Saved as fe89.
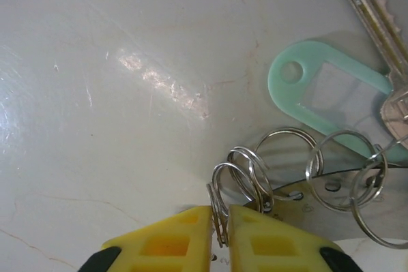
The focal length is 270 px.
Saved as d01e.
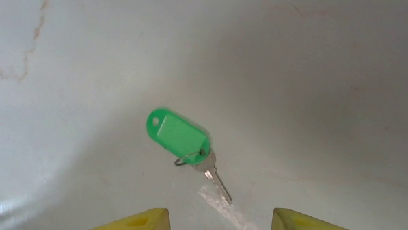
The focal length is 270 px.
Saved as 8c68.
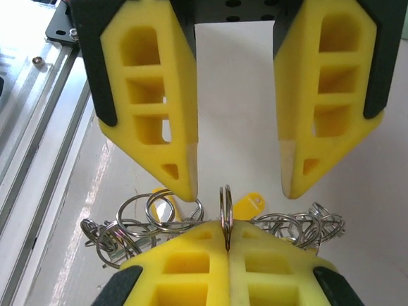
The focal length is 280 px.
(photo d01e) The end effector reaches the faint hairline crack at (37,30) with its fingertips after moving 14.9 cm to the left, 4.4 cm up and 15.7 cm forward.
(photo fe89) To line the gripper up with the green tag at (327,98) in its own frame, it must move 4.3 cm up.
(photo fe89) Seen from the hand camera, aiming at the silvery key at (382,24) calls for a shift up.
